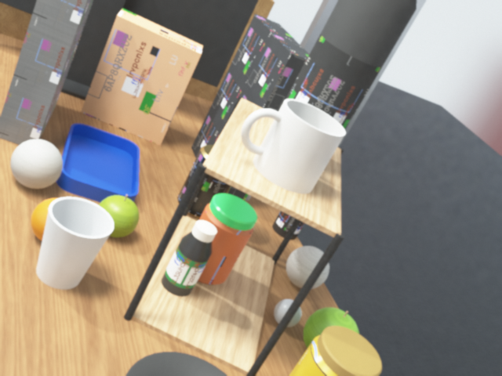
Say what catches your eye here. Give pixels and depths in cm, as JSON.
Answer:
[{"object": "bottle", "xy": [189, 259], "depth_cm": 80.4}, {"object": "mug", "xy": [294, 145], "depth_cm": 69.0}]

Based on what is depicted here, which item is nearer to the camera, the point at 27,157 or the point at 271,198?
the point at 271,198

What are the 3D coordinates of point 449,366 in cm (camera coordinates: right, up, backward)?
(72.8, -65.7, -224.9)

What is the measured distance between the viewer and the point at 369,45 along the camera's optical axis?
722mm

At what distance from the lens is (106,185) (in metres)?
0.992

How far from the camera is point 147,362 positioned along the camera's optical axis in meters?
0.687

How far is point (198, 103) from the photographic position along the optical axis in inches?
59.39

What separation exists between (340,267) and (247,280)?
1631 millimetres

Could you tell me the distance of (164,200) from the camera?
104.0 centimetres

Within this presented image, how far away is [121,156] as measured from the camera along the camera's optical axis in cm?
109.7

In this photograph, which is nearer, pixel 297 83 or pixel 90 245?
pixel 90 245

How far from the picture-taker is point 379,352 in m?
2.116

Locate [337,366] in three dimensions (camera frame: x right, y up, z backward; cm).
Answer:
(9.4, -19.4, -66.9)

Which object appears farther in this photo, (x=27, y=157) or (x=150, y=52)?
(x=150, y=52)

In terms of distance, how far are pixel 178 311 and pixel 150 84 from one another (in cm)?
50.8

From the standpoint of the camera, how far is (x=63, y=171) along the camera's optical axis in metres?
0.926

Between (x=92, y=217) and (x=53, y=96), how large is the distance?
28.3 centimetres

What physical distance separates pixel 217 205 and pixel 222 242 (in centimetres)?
5.1
